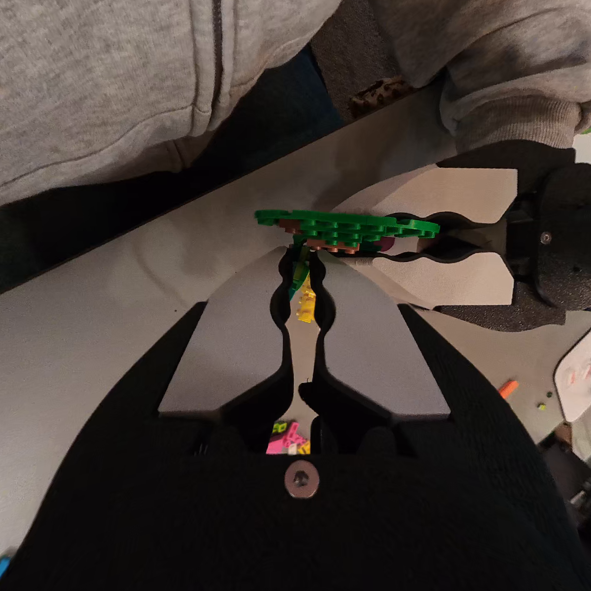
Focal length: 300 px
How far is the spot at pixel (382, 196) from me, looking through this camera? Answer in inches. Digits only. 5.2
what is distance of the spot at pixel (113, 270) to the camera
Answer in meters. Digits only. 0.206
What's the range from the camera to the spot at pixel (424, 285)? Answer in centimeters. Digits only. 14.1
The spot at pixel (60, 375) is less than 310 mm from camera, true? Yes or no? Yes
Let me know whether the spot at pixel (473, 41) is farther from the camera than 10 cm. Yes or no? Yes
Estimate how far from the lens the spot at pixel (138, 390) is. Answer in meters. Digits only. 0.072
